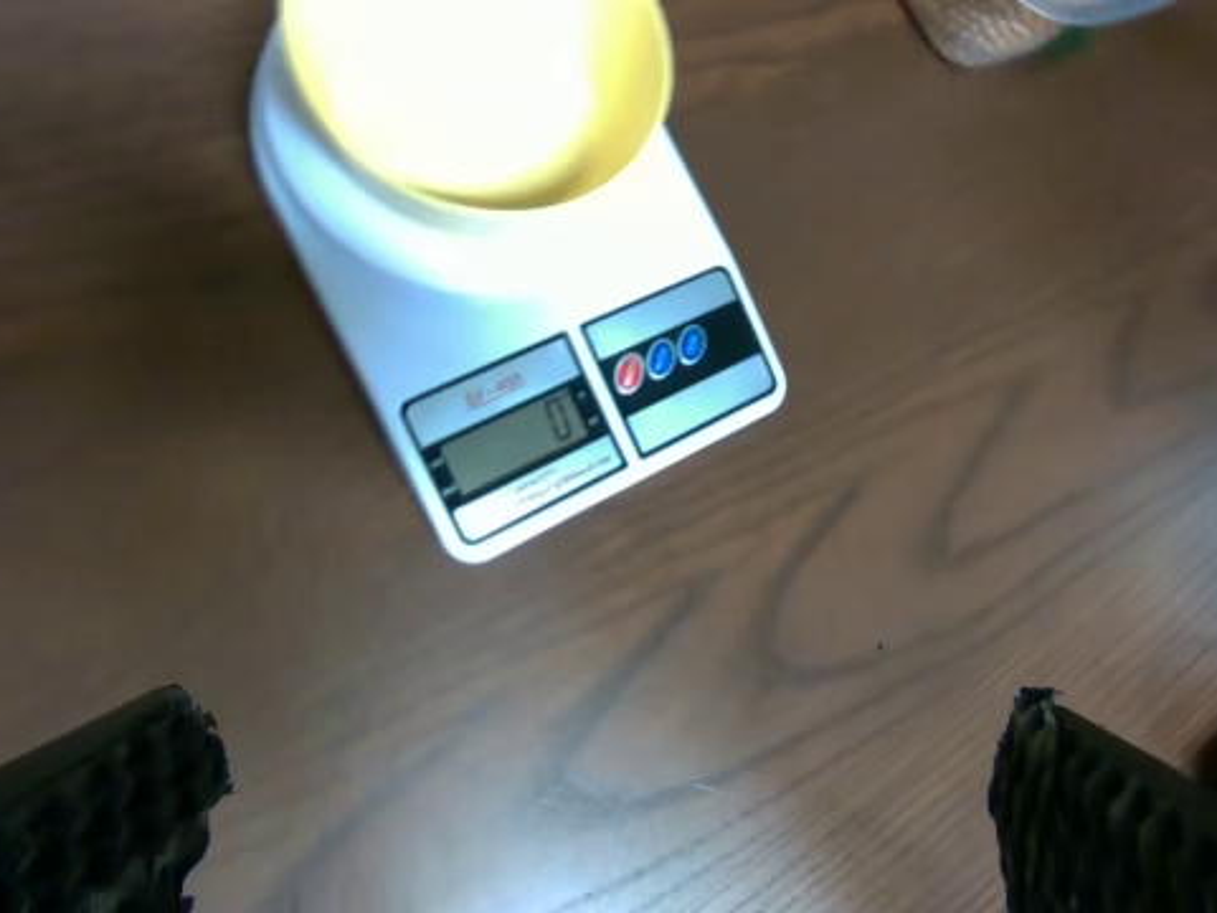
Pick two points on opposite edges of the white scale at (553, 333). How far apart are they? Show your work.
True size ~ 15.0 cm
Opposite edges: (332, 321), (675, 149)
Apparent size = sqrt((675 - 332)**2 + (321 - 149)**2) = 384 px
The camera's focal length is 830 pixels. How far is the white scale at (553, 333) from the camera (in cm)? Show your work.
Depth = focal length * true size / apparent size = 830 * 15.0 / 384 = 32.4 cm
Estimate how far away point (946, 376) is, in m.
0.38
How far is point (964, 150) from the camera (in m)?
0.40
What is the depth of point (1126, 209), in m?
0.43
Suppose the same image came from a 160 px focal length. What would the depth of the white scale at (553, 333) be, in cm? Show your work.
Depth = focal length * true size / apparent size = 160 * 15.0 / 384 = 6.2 cm
